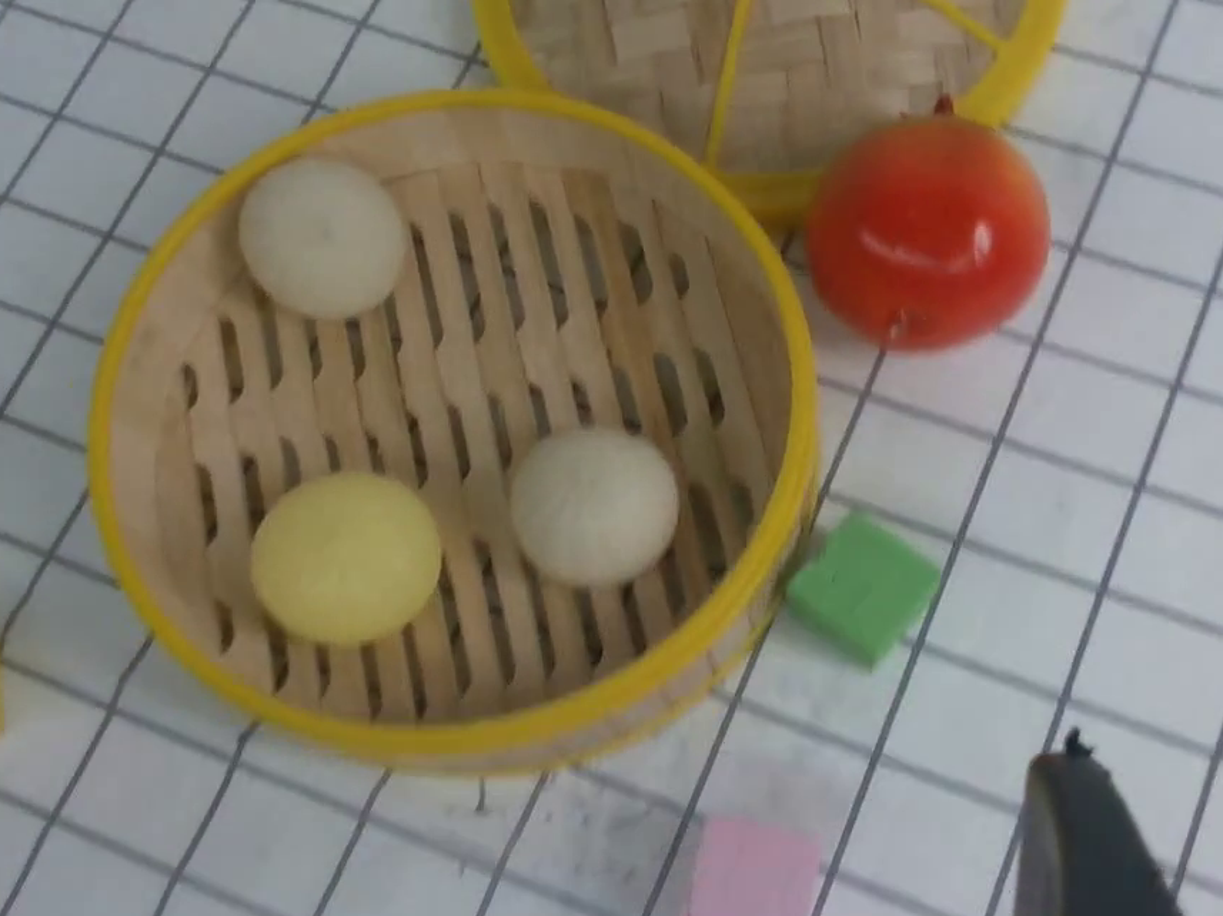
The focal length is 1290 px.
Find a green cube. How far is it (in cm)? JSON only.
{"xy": [859, 589], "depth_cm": 39.7}
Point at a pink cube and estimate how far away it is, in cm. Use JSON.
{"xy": [758, 861], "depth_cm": 37.3}
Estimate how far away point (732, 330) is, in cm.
42.9
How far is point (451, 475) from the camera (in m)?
0.425
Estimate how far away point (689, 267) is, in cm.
44.2
